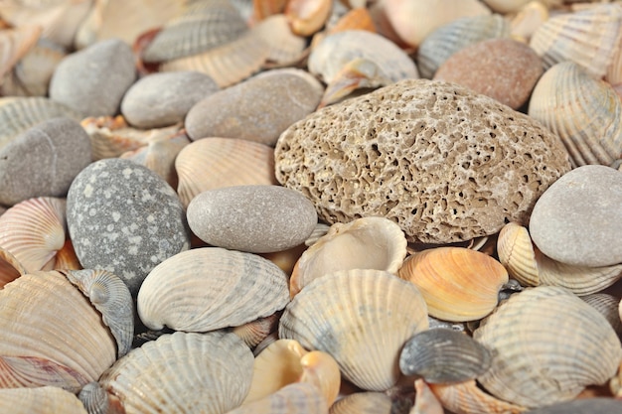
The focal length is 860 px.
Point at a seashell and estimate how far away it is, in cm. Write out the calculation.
Pixel: (211, 291)
Edge pixels: (137, 299), (286, 281)
Span in pixels = sqrt((286 - 137)^2 + (299 - 281)^2) = 150 px
Physical span ≈ 2.9 cm
Depth = focal length * physical span / span in pixels = 860 * 2.9 / 150 = 16.6 cm
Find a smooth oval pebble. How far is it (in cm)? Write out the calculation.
Pixel: (256, 107)
Edge pixels: (186, 127), (323, 88)
Span in pixels = sqrt((323 - 186)^2 + (127 - 88)^2) = 142 px
Physical span ≈ 3.5 cm
Depth = focal length * physical span / span in pixels = 860 * 3.5 / 142 = 21.2 cm
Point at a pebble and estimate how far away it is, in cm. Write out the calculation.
Pixel: (124, 219)
Edge pixels: (79, 173), (163, 260)
Span in pixels = sqrt((163 - 79)^2 + (260 - 173)^2) = 121 px
Physical span ≈ 2.6 cm
Depth = focal length * physical span / span in pixels = 860 * 2.6 / 121 = 18.5 cm
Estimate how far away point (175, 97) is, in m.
0.227
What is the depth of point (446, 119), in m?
0.182
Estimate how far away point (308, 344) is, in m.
0.163
